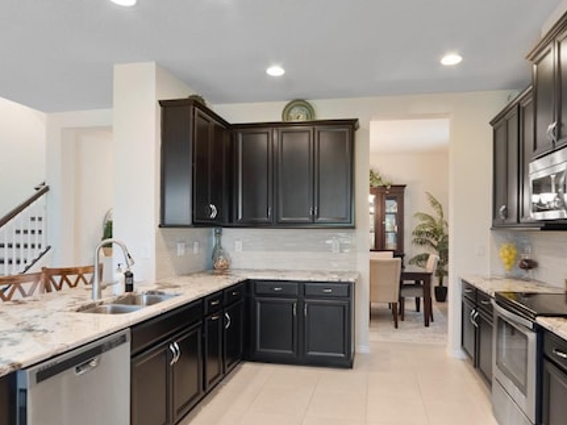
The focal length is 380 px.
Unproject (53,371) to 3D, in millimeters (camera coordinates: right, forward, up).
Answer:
(-883, 1491, -618)

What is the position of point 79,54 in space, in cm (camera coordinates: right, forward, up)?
(-170, 341, 131)

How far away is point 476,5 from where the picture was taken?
97.9 inches

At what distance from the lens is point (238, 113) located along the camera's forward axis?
180 inches

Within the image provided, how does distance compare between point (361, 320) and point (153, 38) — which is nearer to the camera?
point (153, 38)

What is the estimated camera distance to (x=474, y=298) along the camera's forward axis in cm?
335

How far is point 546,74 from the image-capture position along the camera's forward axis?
2.31 meters

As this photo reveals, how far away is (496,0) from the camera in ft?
7.94

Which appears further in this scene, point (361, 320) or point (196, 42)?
point (361, 320)

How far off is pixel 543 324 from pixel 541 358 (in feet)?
0.80

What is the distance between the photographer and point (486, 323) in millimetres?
2980

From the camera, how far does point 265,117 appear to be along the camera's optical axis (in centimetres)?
451

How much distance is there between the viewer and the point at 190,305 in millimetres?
2676

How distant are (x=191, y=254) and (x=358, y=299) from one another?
6.06 ft

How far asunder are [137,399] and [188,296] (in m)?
0.75

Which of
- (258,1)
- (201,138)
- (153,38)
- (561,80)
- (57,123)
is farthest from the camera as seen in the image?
(57,123)

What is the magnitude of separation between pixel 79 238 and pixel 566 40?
5.82m

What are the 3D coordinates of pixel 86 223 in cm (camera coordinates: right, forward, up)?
(-288, 580, -17)

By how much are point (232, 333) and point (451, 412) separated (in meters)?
1.94

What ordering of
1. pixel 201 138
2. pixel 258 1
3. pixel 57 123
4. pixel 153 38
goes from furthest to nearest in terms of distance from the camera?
pixel 57 123 → pixel 201 138 → pixel 153 38 → pixel 258 1

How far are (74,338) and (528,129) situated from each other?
318 centimetres

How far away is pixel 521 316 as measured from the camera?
83.4 inches

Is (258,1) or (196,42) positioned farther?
(196,42)
